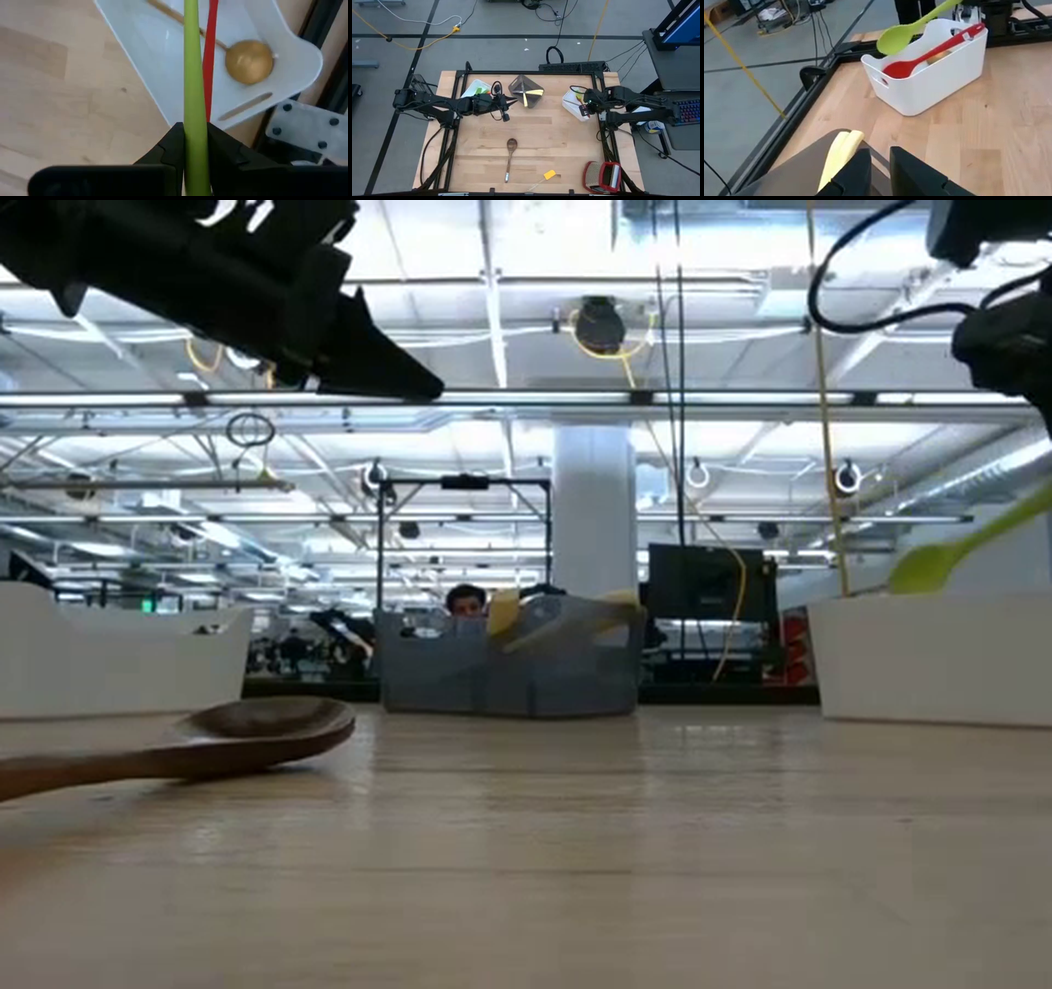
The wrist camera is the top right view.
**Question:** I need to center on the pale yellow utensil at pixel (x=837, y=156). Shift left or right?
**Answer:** Looks like left.

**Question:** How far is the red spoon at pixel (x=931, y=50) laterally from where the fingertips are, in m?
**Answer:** 0.137 m right or so.

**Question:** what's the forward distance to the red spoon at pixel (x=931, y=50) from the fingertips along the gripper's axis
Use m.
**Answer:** Around 0.404 m forward.

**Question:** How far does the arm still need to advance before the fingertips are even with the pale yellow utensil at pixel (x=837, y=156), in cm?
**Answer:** 17.0 cm in the pointing direction.

